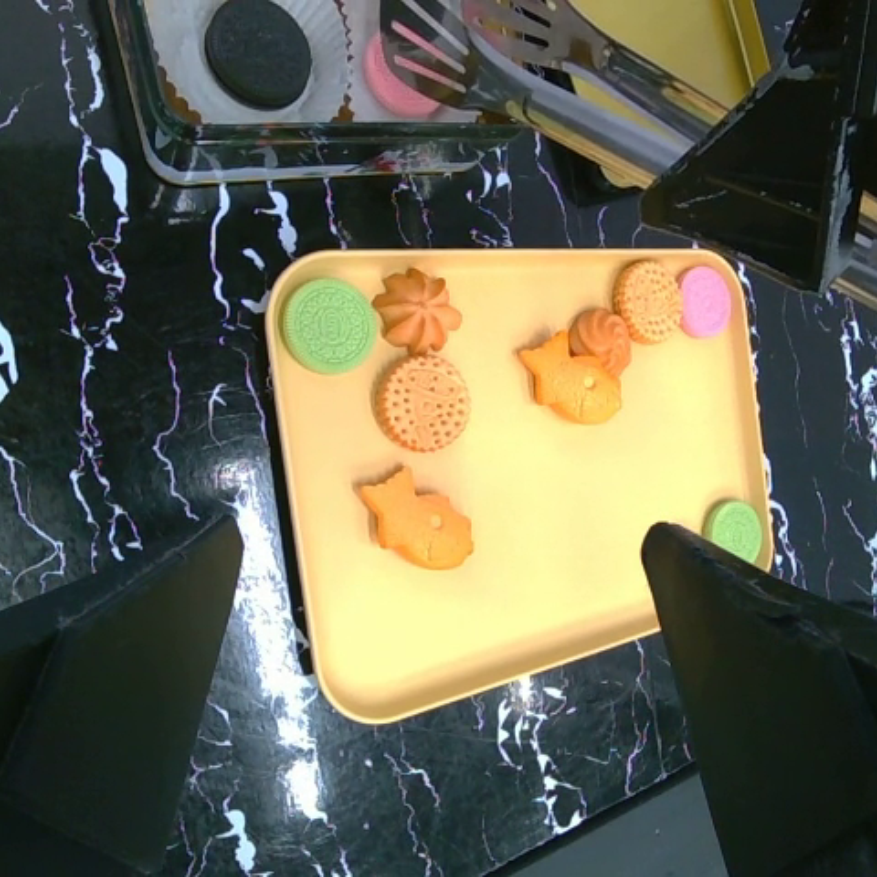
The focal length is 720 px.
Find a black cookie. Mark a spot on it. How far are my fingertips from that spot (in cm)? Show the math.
Where the fingertips would meet: at (443, 538), depth: about 14.9 cm
Black cookie: at (256, 46), depth: about 30.9 cm
Ahead = object depth - fingertip depth = 30.9 - 14.9 = 16.0 cm
Right of the fingertips: about -8.4 cm
Down from the fingertips: about -19.4 cm
Distance = sqrt(ahead^2 + right^2 + down^2) = sqrt(16.0^2 + (-8.4)^2 + (-19.4)^2) = 26.5 cm
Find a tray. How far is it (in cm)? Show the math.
Pixel: (549, 592)
Edge pixels: (496, 248), (550, 665)
Size in pixels = sqrt((550 - 496)^2 + (665 - 248)^2) = 420 px
Physical size: about 22.3 cm
Distance from the camera = focal length * physical size / size in pixels = 720 * 22.3 / 420 = 38.2 cm
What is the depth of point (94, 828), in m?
0.088
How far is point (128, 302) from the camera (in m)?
0.298
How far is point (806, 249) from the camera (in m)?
0.219
